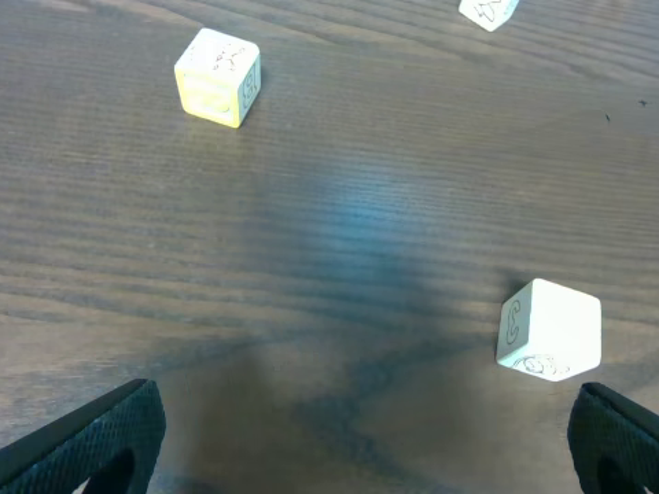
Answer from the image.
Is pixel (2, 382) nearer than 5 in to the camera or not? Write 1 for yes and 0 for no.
0

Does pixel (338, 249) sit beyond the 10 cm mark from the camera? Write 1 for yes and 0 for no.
1

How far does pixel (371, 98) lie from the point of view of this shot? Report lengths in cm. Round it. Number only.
26

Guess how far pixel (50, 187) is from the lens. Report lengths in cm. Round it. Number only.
21

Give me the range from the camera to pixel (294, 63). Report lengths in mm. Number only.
261

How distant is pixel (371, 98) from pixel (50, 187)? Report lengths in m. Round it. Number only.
0.17

